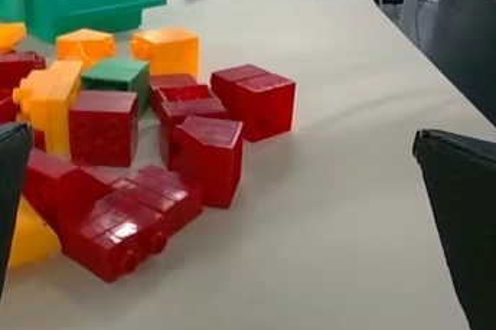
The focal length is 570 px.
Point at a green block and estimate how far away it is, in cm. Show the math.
Position in the image: (116, 72)
Endpoints: (95, 66), (148, 91)
Size in pixels = sqrt((148 - 95)^2 + (91 - 66)^2) = 59 px
Real size: about 4.0 cm
Depth = focal length * real size / size in pixels = 570 * 4.0 / 59 = 38.6 cm
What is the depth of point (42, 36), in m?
0.55
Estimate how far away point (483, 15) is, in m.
0.90
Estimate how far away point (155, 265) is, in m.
0.24
